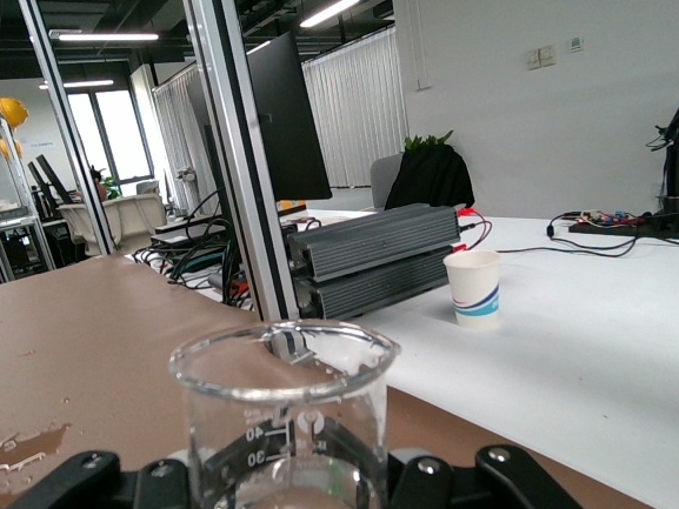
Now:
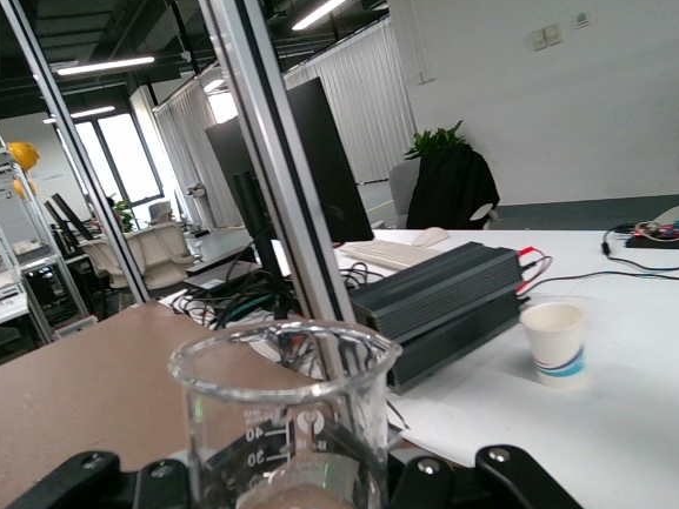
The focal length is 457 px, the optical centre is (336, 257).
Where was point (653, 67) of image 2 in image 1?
[638, 98]
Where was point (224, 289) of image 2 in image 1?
[186, 244]
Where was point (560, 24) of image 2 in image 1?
[555, 46]
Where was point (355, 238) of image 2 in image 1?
[313, 195]
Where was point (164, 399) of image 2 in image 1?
[104, 325]
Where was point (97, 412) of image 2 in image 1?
[37, 333]
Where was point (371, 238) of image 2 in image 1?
[328, 197]
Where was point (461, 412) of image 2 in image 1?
hidden
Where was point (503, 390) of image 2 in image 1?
[421, 328]
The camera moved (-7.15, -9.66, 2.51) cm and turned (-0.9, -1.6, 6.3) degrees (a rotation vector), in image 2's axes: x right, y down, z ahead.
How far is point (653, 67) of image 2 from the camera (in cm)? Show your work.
Match in image 1: (638, 98)
Lens distortion: small
With the camera's turn undone = (638, 98) rotated by (0.9, 1.6, -6.3) degrees = (638, 53)
Parallax in x = 638 - 653 = -15 px
Pixels from centre = 638 - 336 = 302 px
Depth = (focal length * move right - pixels from centre * move ahead) / parallax = (457 * (-7.15) - 302 * 2.51) / (-15) = (-3267.55 - 758.02) / (-15) = -4025.57 / (-15) = 268.4 cm
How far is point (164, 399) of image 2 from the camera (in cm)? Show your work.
Match in image 1: (104, 325)
Lens distortion: small
With the camera's turn undone = (104, 325) rotated by (0.9, 1.6, -6.3) degrees = (129, 341)
Parallax in y = 341 - 399 = -58 px
Pixels from centre = 341 - 257 = 84 px
Depth = (focal length * move down - pixels from centre * move ahead) / parallax = (457 * (-9.66) - 84 * 2.51) / (-58) = (-4414.62 - 210.84) / (-58) = -4625.46 / (-58) = 79.7 cm
